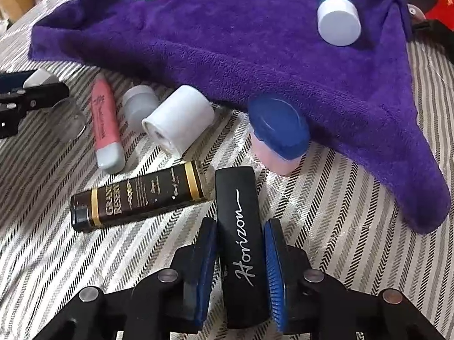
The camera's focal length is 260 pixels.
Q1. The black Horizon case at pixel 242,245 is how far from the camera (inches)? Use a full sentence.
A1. From the lens, the black Horizon case at pixel 242,245 is about 4.4 in away.

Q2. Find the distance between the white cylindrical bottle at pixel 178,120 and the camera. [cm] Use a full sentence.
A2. The distance between the lens and the white cylindrical bottle at pixel 178,120 is 13.0 cm.

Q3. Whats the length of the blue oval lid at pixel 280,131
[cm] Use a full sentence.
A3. Measured end to end, the blue oval lid at pixel 280,131 is approximately 3.6 cm.

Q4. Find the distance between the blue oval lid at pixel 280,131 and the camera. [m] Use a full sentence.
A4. The blue oval lid at pixel 280,131 has a depth from the camera of 0.115 m.

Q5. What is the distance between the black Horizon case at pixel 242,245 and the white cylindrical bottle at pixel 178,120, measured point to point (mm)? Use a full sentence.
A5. The real-world distance between the black Horizon case at pixel 242,245 and the white cylindrical bottle at pixel 178,120 is approximately 69 mm.

